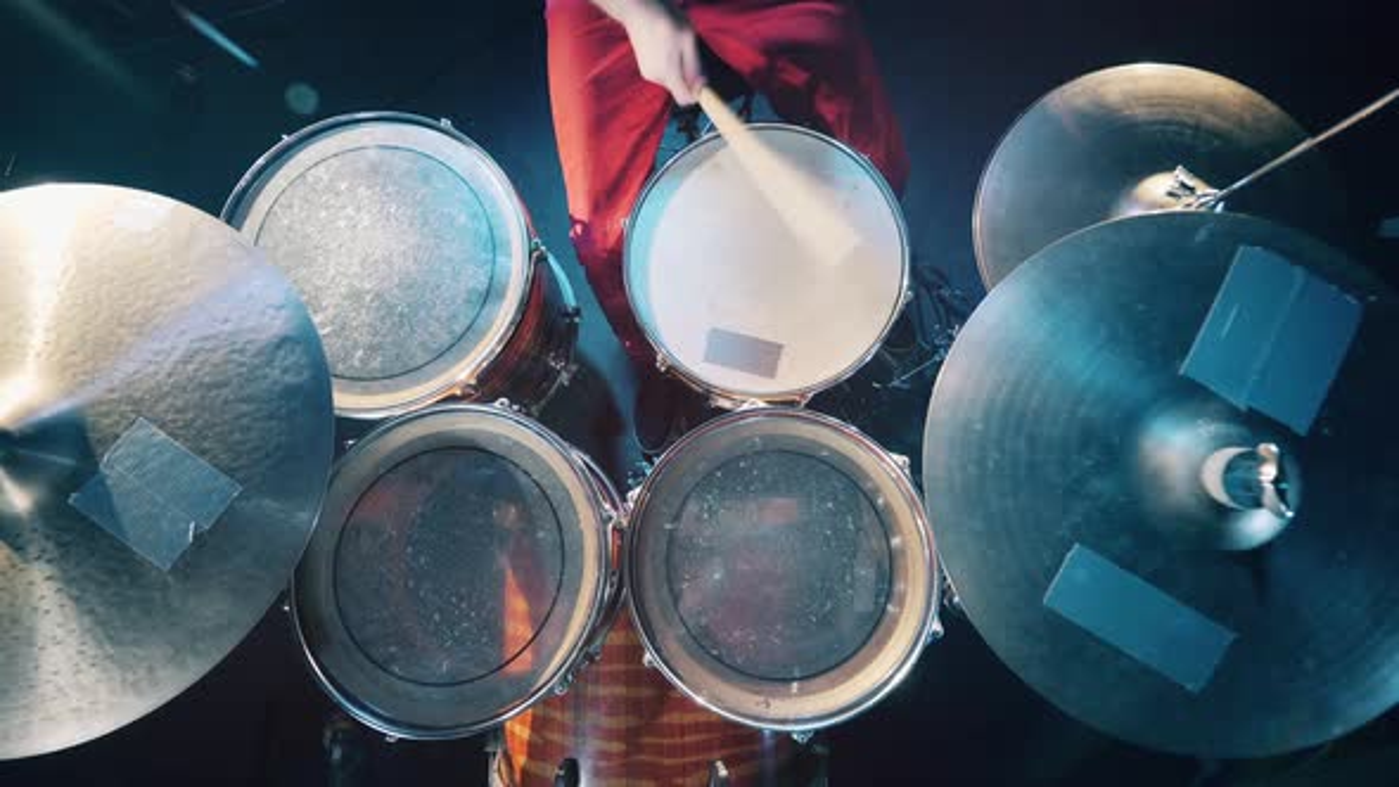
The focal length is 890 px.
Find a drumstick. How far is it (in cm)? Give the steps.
Position in the image: (786, 188)
Edges: (700, 88), (850, 257)
Size in pixels = sqrt((850 - 700)**2 + (257 - 88)**2) = 226 px
True size ~ 26.6 cm
Depth = focal length * true size / size in pixels = 890 * 26.6 / 226 = 104.8 cm
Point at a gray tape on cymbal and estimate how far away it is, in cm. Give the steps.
Position in the image: (1136, 619)
Edges: (1058, 572), (1217, 664)
Size in pixels = sqrt((1217 - 1058)**2 + (664 - 572)**2) = 184 px
True size ~ 15.9 cm
Depth = focal length * true size / size in pixels = 890 * 15.9 / 184 = 76.9 cm
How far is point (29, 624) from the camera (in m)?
0.730
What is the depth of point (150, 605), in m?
0.751
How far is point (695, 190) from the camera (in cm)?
106.3
